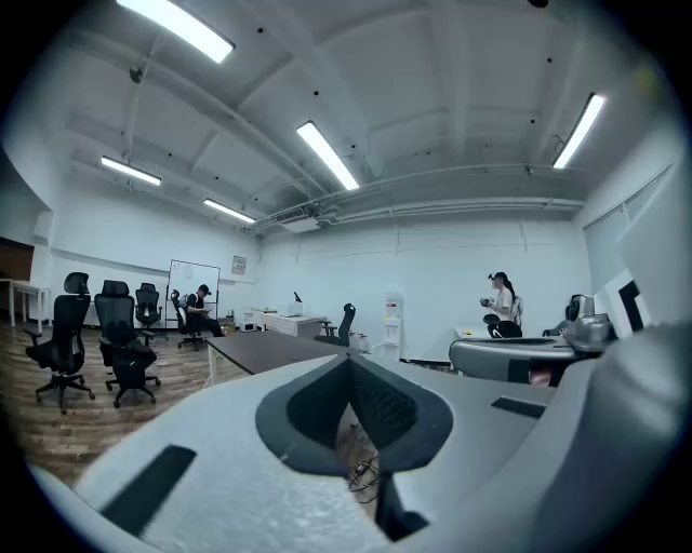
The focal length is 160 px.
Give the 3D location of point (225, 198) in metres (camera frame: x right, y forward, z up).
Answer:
(-2.552, 2.829, 1.605)

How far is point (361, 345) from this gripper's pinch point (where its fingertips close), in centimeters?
293.5

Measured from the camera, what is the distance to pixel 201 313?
2.44m

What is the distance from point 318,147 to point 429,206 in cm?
197.3

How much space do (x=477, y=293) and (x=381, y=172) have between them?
110.90 inches

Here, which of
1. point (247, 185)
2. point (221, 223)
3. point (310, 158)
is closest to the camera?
point (310, 158)

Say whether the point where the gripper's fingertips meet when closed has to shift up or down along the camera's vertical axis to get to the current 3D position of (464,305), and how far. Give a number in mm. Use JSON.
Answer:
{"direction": "down", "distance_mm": 483}

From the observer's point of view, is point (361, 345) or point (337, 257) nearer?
point (361, 345)

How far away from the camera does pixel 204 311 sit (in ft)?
7.98

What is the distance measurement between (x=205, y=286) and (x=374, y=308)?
332.0 centimetres

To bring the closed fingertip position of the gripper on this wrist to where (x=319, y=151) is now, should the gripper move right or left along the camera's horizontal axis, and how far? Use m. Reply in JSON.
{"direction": "left", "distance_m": 0.307}

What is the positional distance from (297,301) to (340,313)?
3.391 feet

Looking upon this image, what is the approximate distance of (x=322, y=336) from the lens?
2823mm

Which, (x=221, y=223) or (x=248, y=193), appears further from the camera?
(x=221, y=223)

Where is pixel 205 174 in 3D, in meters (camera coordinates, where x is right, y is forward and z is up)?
(-2.768, 2.344, 1.971)

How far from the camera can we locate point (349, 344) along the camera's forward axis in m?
2.88

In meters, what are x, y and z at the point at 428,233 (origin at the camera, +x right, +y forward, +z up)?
(1.563, 2.859, 0.756)

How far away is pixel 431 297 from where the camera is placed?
2672 millimetres

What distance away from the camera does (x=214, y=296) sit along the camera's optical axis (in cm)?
330.0

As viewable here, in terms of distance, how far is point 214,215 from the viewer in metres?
3.40

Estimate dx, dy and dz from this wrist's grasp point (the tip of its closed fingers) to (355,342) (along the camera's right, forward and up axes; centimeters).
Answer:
(16.0, 274.4, -121.6)

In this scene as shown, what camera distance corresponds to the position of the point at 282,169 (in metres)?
2.47

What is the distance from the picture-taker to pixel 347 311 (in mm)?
2860

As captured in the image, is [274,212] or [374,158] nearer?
[374,158]

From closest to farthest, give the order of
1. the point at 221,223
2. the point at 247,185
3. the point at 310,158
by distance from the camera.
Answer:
1. the point at 310,158
2. the point at 247,185
3. the point at 221,223

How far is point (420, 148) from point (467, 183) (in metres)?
1.17

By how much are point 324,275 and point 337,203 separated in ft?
5.36
